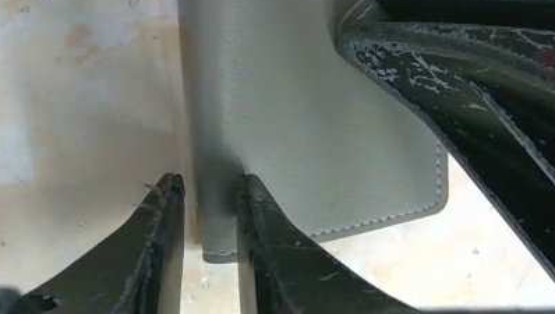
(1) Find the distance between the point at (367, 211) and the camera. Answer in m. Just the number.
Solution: 0.179
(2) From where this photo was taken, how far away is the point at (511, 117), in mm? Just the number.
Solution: 126
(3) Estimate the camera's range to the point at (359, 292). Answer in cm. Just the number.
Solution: 8.2
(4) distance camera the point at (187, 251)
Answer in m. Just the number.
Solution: 0.159
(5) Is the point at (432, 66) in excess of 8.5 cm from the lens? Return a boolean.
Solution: true
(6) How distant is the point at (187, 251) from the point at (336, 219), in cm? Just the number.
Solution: 4.3
